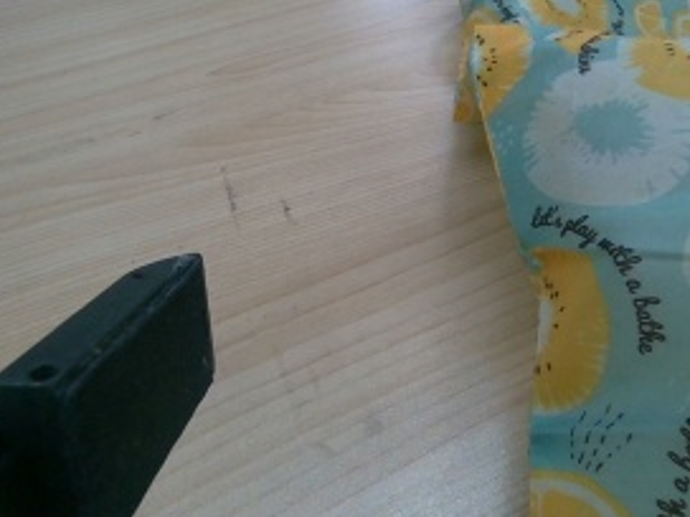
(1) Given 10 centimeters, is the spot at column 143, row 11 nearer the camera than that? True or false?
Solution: false
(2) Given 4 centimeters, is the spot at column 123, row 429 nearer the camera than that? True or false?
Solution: false
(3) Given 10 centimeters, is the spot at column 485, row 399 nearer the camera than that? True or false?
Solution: false
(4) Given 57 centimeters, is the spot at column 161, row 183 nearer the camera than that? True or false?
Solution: true
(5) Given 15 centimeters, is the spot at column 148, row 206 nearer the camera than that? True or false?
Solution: false
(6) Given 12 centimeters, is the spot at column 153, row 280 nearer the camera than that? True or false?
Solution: true
